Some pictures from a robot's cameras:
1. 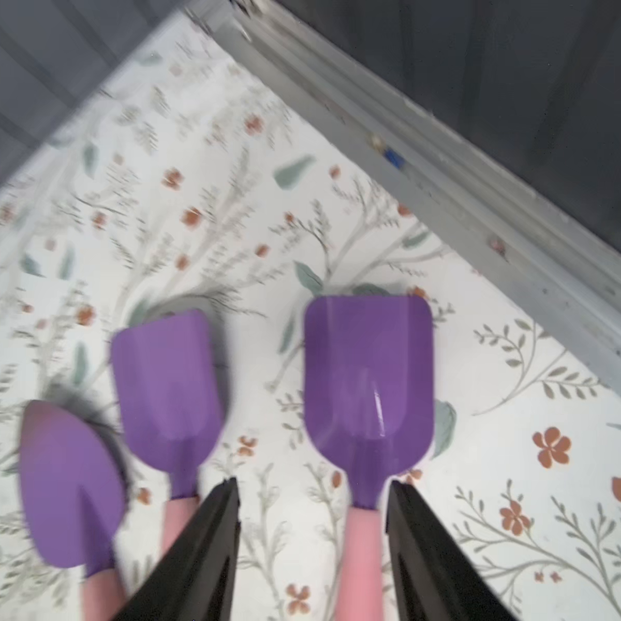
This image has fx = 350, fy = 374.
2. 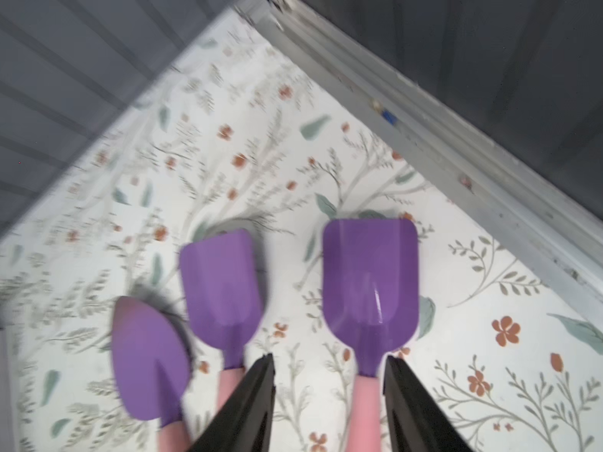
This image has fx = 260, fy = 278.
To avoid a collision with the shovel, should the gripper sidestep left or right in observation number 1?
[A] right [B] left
A
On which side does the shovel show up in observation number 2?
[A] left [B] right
A
